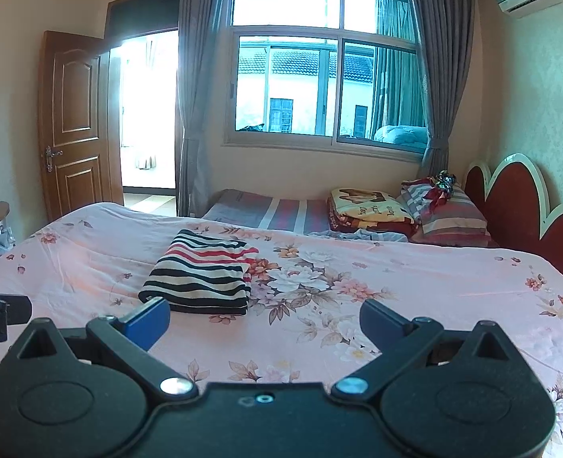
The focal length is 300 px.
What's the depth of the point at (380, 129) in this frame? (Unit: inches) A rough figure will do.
90

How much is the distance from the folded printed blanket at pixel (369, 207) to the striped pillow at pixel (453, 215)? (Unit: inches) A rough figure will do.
20

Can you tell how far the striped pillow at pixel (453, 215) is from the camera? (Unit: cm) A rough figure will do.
150

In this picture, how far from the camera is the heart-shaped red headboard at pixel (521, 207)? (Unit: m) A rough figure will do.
1.33

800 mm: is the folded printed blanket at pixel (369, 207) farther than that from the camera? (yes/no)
yes

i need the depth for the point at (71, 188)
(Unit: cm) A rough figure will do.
196

